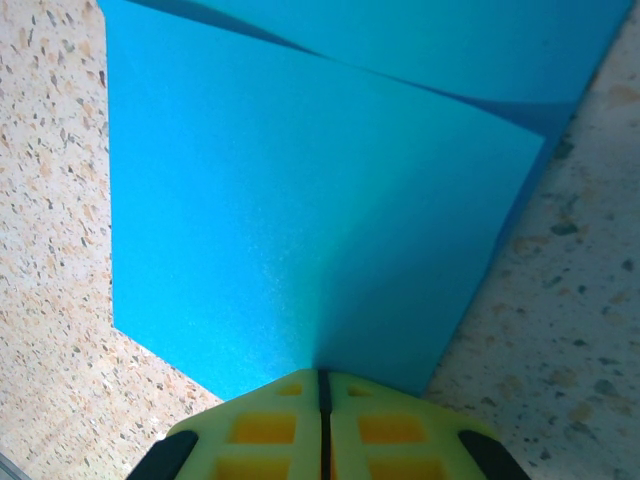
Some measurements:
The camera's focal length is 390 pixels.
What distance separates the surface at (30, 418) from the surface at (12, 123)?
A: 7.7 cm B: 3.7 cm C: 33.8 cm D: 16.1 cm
D: 16.1 cm
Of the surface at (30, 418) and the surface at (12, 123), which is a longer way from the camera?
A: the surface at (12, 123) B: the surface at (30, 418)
B: the surface at (30, 418)
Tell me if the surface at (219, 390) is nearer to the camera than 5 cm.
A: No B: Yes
A: No
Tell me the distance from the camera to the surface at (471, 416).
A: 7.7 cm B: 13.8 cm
A: 7.7 cm
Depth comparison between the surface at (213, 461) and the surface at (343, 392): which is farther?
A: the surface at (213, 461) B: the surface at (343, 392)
B: the surface at (343, 392)
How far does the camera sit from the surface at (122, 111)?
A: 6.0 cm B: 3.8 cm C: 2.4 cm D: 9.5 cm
D: 9.5 cm
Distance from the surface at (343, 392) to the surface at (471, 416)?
2.6 cm.
